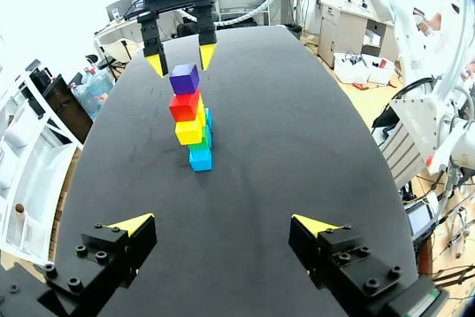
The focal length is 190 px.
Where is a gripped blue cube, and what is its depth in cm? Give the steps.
Pixel: (200, 158)
Edge pixels: (189, 160), (211, 160)
Apparent size = 211 − 189 = 22 px
Physical size ≈ 3.4 cm
Distance = focal length × physical size ÷ apparent size = 190 × 3.4 ÷ 22 = 29.4 cm
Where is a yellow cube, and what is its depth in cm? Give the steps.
Pixel: (188, 131)
Edge pixels: (177, 136), (201, 128)
Apparent size = √((201 − 177)² + (136 − 128)²) = 25 px
Physical size ≈ 3.6 cm
Distance = focal length × physical size ÷ apparent size = 190 × 3.6 ÷ 25 = 27.4 cm
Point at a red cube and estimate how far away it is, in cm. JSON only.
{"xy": [182, 104], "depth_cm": 23.6}
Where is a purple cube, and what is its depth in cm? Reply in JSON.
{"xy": [184, 78], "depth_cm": 22.5}
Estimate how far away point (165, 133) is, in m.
0.376
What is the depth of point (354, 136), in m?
0.305
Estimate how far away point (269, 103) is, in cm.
38.6
